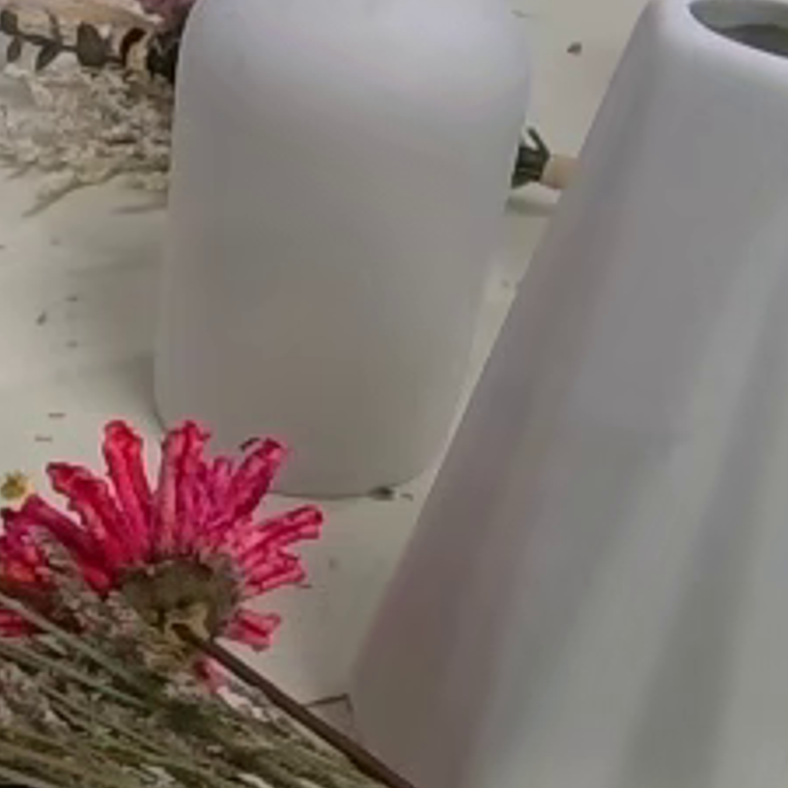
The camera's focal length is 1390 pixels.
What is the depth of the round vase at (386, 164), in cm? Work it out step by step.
Real size ≈ 7.0 cm
Endpoints: (177, 139), (507, 180)
Apparent size = √((507 - 177)² + (180 - 139)²) = 333 px
Distance from the camera = focal length × real size / apparent size = 1390 × 7.0 / 333 = 29.2 cm
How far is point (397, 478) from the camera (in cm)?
32.5
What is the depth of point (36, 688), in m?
0.207
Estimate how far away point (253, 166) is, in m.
0.283
